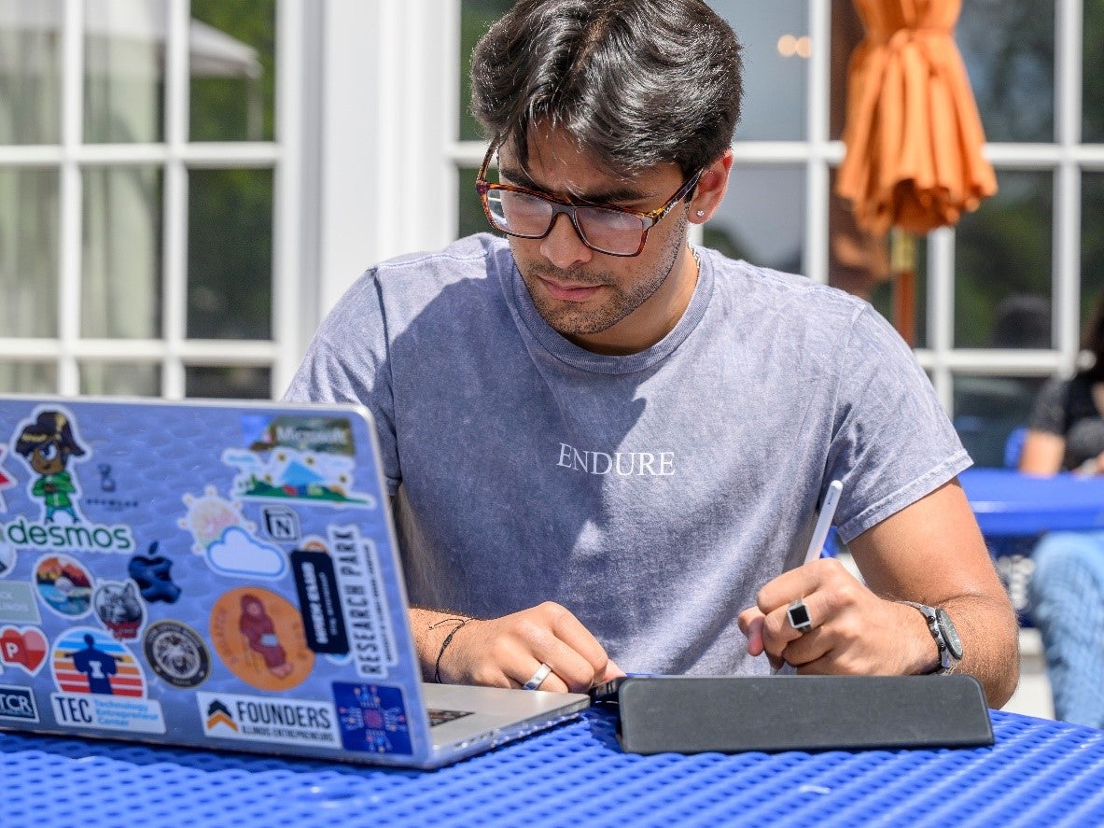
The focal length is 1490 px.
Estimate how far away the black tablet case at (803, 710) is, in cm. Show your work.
Edge pixels: (618, 714), (988, 714)
Actual span ≈ 26.7 cm
Span in the image = 988 - 618 = 370 px
Distance = focal length · actual span / span in the image = 1490 · 26.7 / 370 = 107.5 cm
